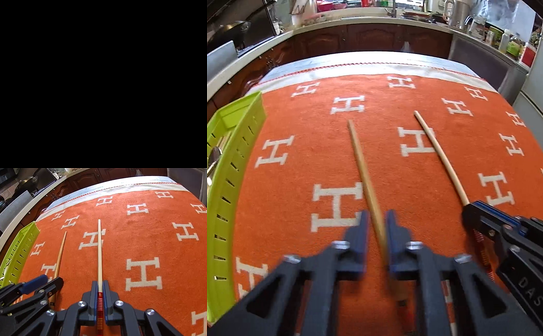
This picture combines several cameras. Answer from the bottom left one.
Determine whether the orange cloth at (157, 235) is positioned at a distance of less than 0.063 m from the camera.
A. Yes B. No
B. No
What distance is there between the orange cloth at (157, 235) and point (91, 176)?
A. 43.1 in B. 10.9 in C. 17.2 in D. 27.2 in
A. 43.1 in
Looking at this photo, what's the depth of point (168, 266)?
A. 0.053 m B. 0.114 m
B. 0.114 m
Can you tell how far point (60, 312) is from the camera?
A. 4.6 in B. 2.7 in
B. 2.7 in
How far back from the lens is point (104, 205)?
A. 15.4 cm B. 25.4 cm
B. 25.4 cm
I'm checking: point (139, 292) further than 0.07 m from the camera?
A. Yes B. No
A. Yes
